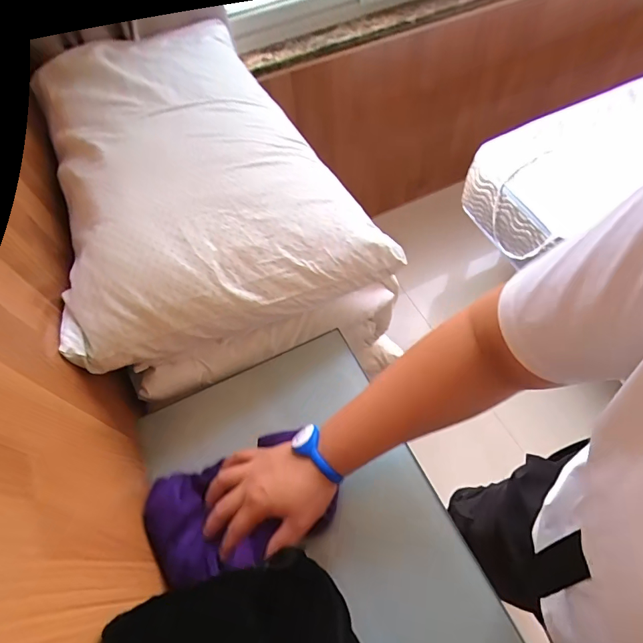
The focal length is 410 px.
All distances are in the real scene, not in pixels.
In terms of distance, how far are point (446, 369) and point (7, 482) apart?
0.340 meters

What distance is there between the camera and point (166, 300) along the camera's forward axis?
45.3 cm

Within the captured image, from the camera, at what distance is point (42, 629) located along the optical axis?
9.62 inches

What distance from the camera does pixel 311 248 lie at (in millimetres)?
512

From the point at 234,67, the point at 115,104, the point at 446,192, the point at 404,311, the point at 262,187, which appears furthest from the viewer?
the point at 404,311

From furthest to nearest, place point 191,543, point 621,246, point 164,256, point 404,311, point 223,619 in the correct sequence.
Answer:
point 404,311 → point 164,256 → point 191,543 → point 223,619 → point 621,246

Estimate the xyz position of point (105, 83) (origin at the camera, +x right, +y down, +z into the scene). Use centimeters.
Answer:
(-33.0, -36.2, 62.6)

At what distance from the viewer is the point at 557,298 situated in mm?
275

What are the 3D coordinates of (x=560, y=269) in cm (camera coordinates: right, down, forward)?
(16.3, -3.6, 28.1)

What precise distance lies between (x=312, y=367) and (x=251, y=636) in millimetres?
333

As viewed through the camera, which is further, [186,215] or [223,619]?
[186,215]

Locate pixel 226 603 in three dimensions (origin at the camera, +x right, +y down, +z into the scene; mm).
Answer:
(-64, 190, 277)

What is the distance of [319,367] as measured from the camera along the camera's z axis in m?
0.565

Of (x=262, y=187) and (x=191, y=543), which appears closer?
(x=191, y=543)

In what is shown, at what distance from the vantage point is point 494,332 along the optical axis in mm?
355

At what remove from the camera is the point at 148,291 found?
0.451m

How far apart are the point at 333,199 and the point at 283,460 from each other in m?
0.340

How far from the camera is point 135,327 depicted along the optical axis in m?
0.448

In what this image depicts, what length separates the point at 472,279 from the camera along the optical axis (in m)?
1.639

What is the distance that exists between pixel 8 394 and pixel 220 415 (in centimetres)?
27.4

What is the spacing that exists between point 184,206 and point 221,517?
354 mm

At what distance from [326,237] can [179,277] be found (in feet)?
0.608

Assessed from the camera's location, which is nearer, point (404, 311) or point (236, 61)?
point (236, 61)
